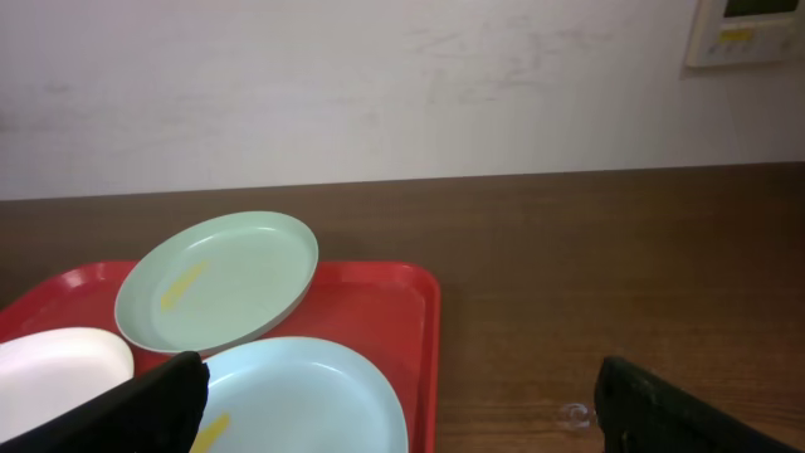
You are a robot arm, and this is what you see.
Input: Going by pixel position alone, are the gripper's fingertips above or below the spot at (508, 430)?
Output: Above.
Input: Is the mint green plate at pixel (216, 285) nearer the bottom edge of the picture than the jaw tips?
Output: No.
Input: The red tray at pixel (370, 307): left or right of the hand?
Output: Left.
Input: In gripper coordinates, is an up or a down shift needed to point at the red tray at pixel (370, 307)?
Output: Down.
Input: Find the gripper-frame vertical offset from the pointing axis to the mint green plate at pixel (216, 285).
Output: Down by 15.0 centimeters.
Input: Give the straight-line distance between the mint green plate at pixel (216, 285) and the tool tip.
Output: ~35.7 centimeters.
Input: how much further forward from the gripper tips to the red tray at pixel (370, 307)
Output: ~23.6 centimeters.
